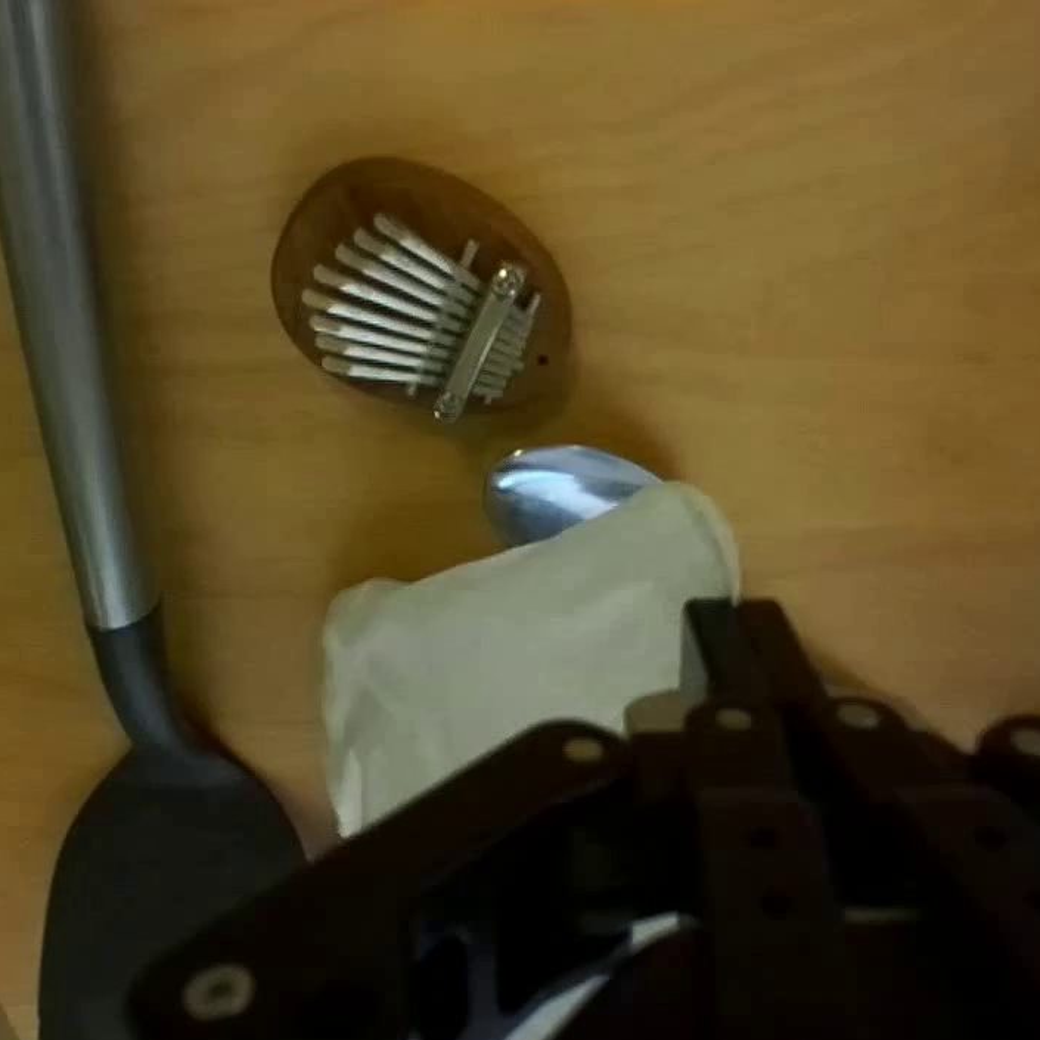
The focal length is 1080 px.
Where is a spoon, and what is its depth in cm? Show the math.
Pixel: (546, 489)
Edge pixels: (492, 514), (616, 456)
Size in pixels = √((616 − 492)² + (514 − 456)²) = 137 px
Physical size ≈ 3.4 cm
Depth = focal length × physical size / size in pixels = 1080 × 3.4 / 137 = 26.8 cm
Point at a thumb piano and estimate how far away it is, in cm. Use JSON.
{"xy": [419, 288], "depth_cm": 23.8}
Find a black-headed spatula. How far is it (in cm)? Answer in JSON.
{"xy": [170, 872], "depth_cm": 34.2}
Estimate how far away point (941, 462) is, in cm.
28.9
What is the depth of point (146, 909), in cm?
34.3
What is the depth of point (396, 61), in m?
0.24
